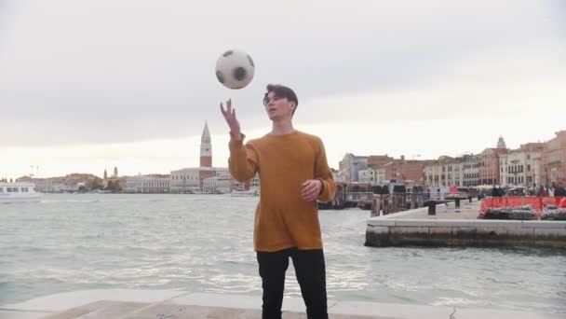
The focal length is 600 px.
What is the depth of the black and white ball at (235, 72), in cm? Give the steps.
Edges: (214, 69), (255, 69)
Actual span ~ 23.6 cm
Span in the image = 255 - 214 = 41 px
Distance = focal length * actual span / span in the image = 600 * 23.6 / 41 = 345.4 cm
